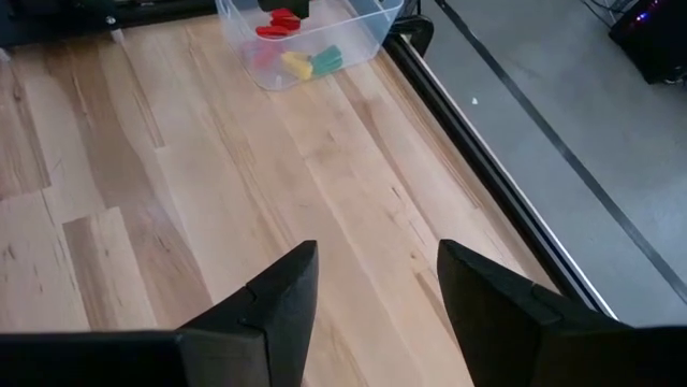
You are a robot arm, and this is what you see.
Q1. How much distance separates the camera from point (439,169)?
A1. 41.1 centimetres

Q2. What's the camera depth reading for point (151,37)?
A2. 40.9 centimetres

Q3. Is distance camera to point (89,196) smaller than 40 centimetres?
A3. yes

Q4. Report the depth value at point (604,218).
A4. 156.8 centimetres

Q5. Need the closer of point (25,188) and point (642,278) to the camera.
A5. point (25,188)

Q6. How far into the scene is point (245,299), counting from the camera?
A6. 6.8 centimetres

